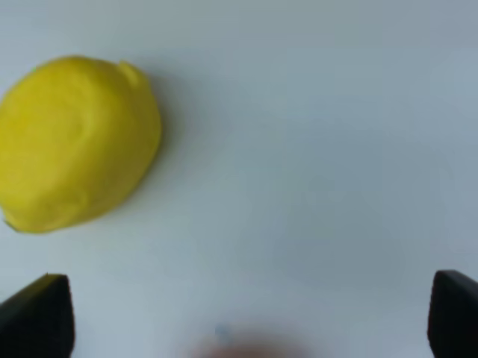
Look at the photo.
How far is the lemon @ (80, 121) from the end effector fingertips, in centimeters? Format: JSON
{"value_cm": 10.2}
